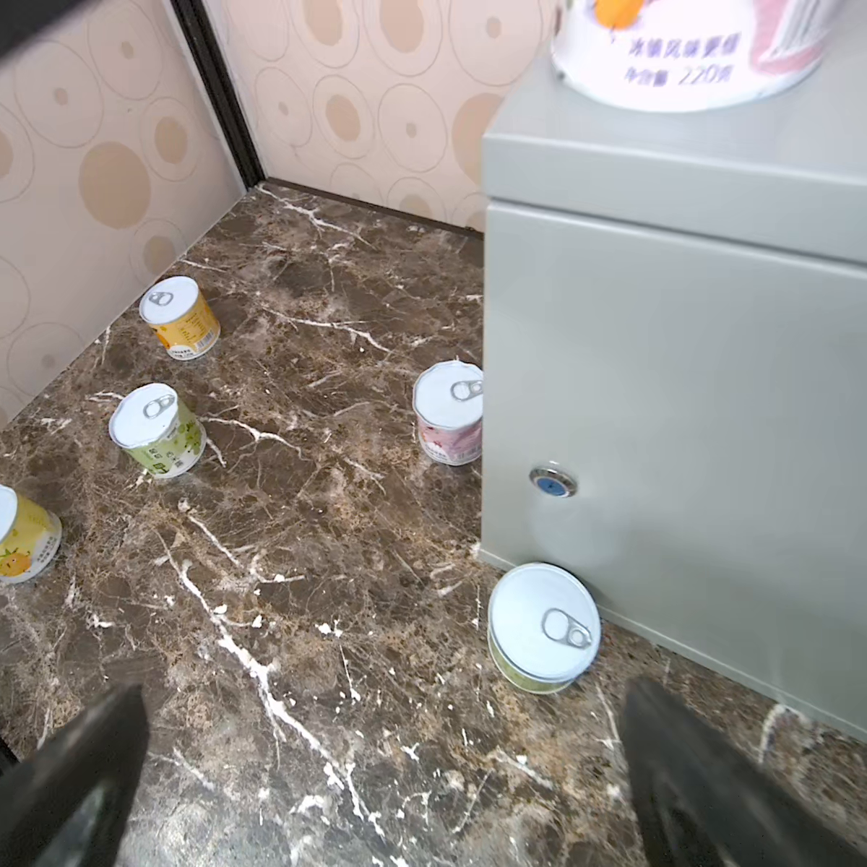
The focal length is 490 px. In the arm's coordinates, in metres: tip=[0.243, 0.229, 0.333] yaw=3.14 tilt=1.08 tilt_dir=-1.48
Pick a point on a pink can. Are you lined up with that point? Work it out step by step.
Pink can: pixel (449, 412)
Where the gripper would land if lowered vertically: (453, 766)
Offset right in the picture ≈ 0.022 m
Offset up in the picture ≈ 0.251 m
Picture right, in the arm's axes = (cos(yaw), sin(yaw)) = (cos(3.14), sin(3.14)) = (-1.000, 0.002)
Picture up, in the arm's axes = (-sin(yaw), cos(yaw)) = (-0.002, -1.000)
Move = offset right * picture right + offset up * picture up = 0.022 * (-1.000, 0.002) + 0.251 * (-0.002, -1.000) = (-0.023, -0.251) m
Target = tip + move = (0.243, 0.229) + (-0.023, -0.251) = (0.220, -0.022) m
Length of the move = sqrt((-0.023)^2 + (-0.251)^2) = 0.252 m
Lined up (within 0.02 m)? 0.252 >= 0.02, so no
